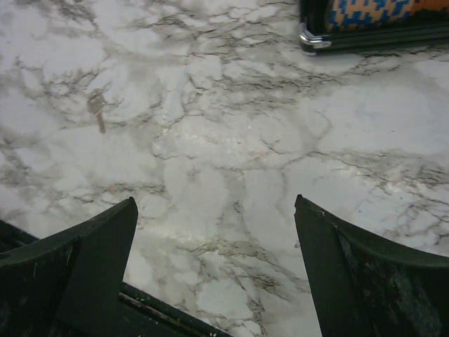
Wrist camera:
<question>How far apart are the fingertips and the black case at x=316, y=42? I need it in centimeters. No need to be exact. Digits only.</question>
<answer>19</answer>
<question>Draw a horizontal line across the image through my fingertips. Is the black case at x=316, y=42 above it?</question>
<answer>yes</answer>
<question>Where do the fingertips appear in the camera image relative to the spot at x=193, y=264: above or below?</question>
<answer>above</answer>
